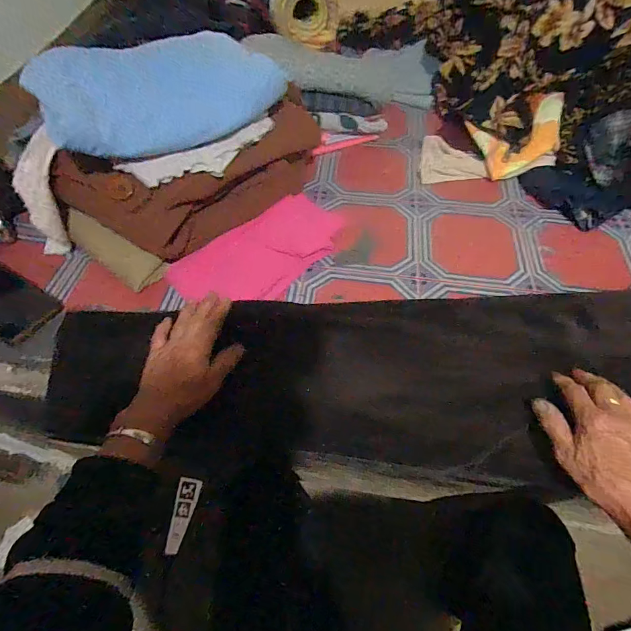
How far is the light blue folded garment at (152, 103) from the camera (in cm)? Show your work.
Edge pixels: (40, 108), (288, 83)
Actual size ≈ 31.1 cm
Apparent size = √((288 - 40)² + (108 - 83)²) = 249 px
Focal length ≈ 380 px
Distance = focal length × actual size / apparent size = 380 × 31.1 / 249 = 47.5 cm
